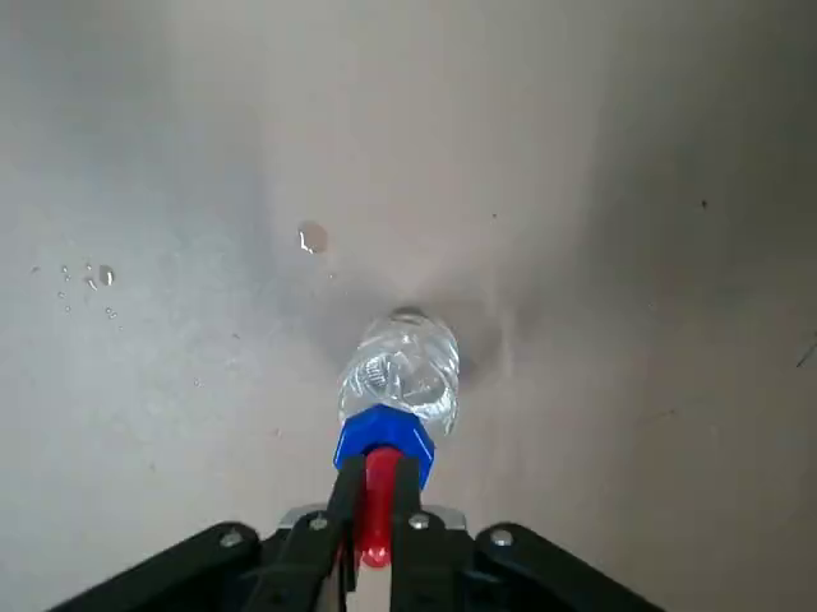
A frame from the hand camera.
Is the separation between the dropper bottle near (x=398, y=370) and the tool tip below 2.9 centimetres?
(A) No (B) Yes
A

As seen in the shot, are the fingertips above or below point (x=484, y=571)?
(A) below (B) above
B

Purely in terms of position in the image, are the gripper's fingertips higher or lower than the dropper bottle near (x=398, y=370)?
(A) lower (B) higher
A

